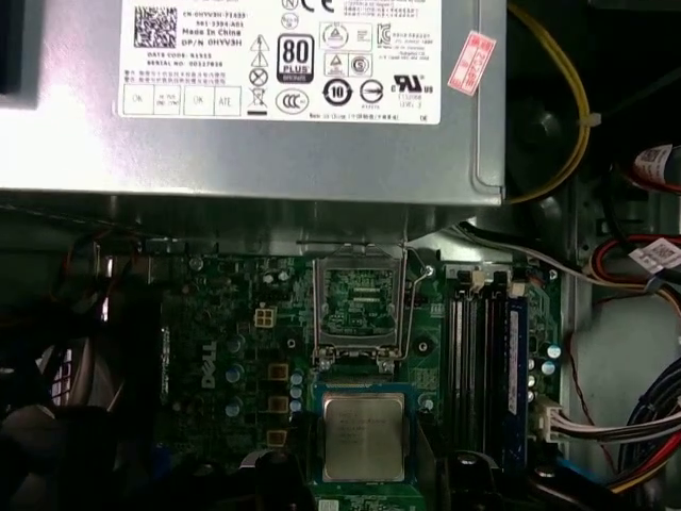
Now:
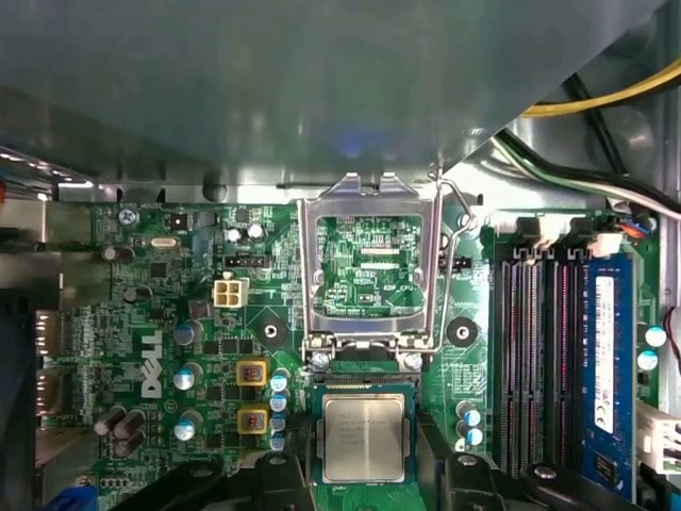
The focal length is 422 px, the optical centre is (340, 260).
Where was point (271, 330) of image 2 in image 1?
[292, 342]
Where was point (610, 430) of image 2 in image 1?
[515, 413]
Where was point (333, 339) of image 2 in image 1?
[334, 349]
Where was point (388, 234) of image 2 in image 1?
[373, 278]
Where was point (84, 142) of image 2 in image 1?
[187, 229]
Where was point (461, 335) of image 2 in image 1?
[422, 349]
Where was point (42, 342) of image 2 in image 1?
hidden
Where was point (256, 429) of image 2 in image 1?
[281, 410]
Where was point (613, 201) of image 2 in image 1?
[528, 257]
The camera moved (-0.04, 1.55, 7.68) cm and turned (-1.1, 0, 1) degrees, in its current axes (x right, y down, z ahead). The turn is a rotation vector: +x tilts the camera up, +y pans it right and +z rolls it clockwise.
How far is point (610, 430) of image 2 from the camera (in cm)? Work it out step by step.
Match in image 1: (515, 413)
Lens distortion: small
Without the rotation = (515, 413) rotated by (1.1, 0, -1) degrees = (516, 401)
Disparity in x = 516 − 610 = -94 px
Pixels from centre = 516 − 340 = 176 px
Depth = (focal length × move right − pixels from centre × move ahead) / disparity = (422 × (-0.04) − 176 × 7.68) / (-94) = (-16.88 − 1351.68) / (-94) = -1368.56 / (-94) = 14.6 cm
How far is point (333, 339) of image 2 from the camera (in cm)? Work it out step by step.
Match in image 1: (334, 349)
Lens distortion: small
Without the rotation = (334, 349) rotated by (1.1, 0, -1) degrees = (336, 341)
Disparity in x = 336 − 333 = 3 px, too small to triangulate
Depth ≈ 16.2 cm
